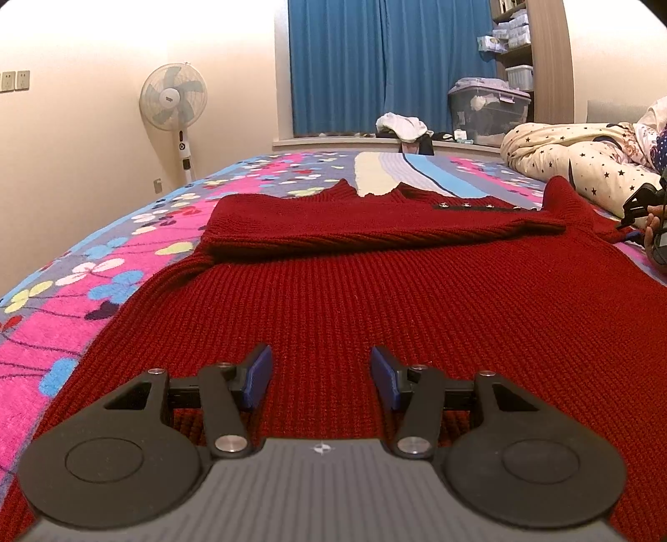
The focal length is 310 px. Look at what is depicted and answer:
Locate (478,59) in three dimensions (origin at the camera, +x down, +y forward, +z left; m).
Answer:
(-1.949, 2.007, -1.371)

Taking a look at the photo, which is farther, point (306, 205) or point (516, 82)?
point (516, 82)

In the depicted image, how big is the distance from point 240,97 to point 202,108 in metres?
0.303

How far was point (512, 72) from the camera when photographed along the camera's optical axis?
1825mm

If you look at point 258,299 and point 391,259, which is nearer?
point 258,299

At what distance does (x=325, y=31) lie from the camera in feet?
6.563

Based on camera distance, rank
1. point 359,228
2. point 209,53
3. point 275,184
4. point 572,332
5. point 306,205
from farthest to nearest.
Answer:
point 209,53, point 275,184, point 306,205, point 359,228, point 572,332

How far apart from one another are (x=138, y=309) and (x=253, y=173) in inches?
29.82

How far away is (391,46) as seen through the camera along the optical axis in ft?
6.592

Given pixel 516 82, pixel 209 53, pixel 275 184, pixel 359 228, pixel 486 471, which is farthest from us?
pixel 516 82

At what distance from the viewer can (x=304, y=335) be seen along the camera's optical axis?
168 millimetres

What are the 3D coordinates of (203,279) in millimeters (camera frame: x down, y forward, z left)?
(1, 227, 94)

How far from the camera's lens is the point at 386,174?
31.07 inches

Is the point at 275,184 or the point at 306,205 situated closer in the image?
the point at 306,205

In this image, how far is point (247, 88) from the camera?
5.612 ft

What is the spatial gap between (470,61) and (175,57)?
7.902 feet

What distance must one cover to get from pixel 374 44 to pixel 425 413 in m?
2.810

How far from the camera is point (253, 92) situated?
68.03 inches

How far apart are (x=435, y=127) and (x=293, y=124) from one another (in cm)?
120.7

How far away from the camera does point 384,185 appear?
63.2 centimetres

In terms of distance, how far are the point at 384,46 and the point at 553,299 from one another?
2.702 meters

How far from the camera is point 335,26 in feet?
6.480

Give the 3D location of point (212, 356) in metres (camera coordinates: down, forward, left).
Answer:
(0.040, 0.150, 0.058)
